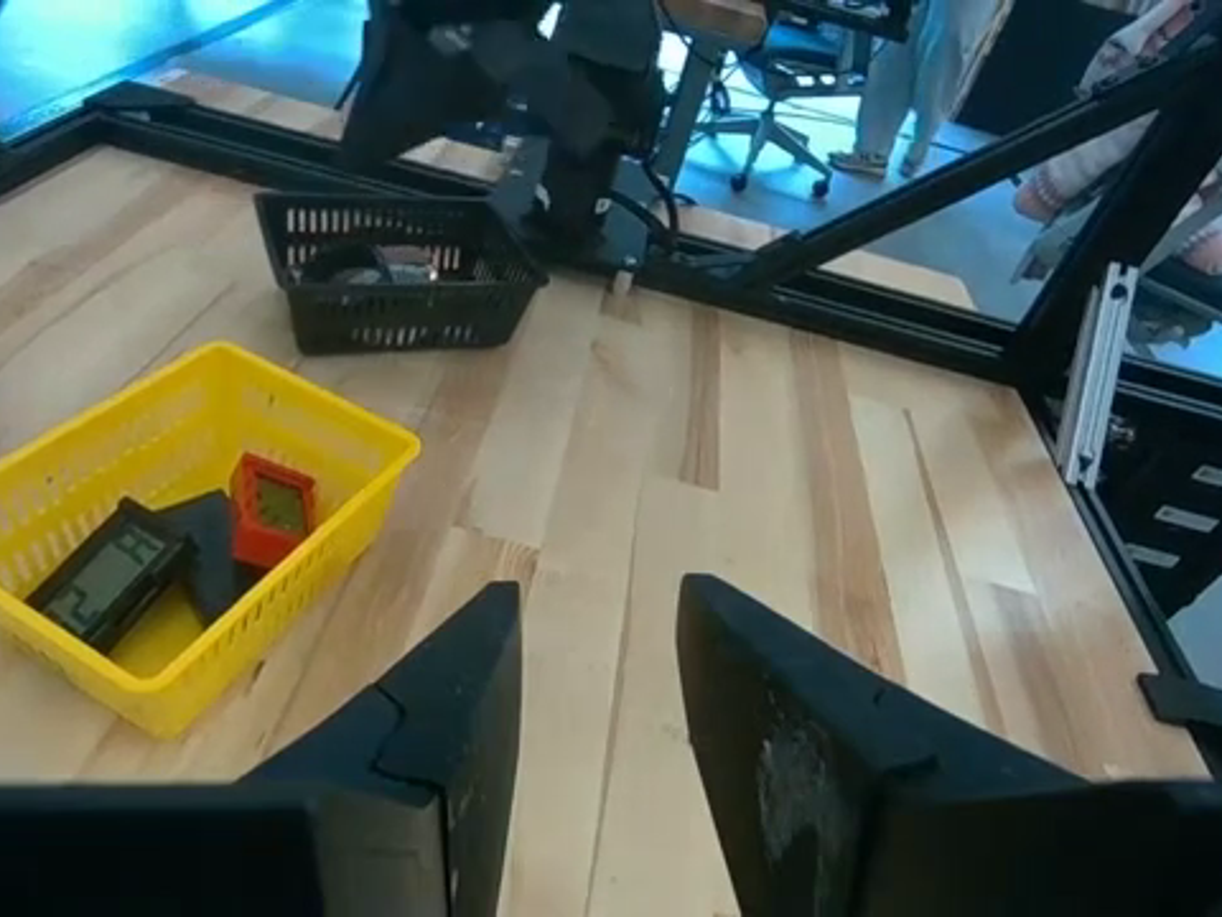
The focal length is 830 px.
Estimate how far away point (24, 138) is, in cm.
56.7
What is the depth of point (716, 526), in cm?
43.2
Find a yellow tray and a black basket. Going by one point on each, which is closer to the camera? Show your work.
Yellow tray: at (151, 447), depth ≈ 35.4 cm
Black basket: at (462, 309), depth ≈ 48.6 cm
Comparison: 35.4 < 48.6
Answer: yellow tray
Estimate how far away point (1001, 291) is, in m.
2.351
